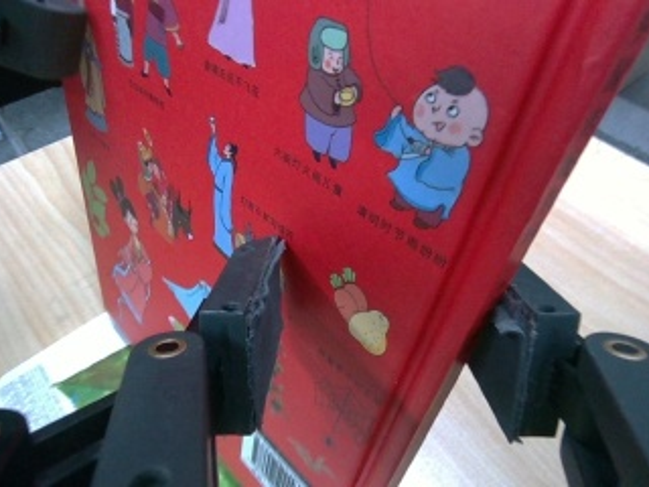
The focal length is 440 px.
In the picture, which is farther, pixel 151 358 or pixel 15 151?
pixel 15 151

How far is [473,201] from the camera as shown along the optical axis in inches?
2.44

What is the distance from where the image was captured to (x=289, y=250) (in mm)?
96

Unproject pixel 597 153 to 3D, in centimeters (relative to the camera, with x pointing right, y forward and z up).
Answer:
(22.1, 35.2, 7.3)

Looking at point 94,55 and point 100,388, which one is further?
point 100,388

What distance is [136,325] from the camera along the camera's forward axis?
0.219 metres

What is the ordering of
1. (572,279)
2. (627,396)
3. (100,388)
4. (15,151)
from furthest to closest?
(15,151)
(572,279)
(100,388)
(627,396)

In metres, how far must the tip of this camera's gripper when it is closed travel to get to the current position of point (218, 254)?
0.044

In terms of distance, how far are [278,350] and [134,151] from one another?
3.55 inches

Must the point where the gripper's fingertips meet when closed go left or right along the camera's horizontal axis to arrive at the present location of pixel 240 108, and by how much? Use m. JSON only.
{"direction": "left", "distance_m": 0.028}

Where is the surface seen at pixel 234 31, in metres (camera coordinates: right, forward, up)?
(-0.018, 0.087, 0.042)

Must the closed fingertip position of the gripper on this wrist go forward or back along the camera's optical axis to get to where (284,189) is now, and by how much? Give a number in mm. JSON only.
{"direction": "back", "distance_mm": 22}

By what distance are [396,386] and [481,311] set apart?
0.024 m

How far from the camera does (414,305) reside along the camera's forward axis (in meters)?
0.075

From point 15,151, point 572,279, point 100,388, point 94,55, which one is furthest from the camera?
point 15,151

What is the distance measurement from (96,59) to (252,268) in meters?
0.120

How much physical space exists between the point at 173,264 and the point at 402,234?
11.6 centimetres

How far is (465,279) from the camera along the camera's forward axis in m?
0.068

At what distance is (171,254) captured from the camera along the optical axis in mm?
163

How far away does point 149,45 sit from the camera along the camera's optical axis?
0.113m

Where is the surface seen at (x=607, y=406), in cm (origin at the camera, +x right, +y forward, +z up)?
(3.6, 5.5, -2.1)

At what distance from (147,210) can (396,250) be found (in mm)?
122

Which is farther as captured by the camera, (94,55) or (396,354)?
(94,55)

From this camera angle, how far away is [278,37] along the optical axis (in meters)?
0.079

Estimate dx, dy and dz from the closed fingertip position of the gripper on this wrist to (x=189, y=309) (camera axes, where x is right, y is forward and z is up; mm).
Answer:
(-61, 53, -18)

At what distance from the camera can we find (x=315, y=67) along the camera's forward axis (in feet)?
0.246

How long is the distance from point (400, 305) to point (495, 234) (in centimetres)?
2.2
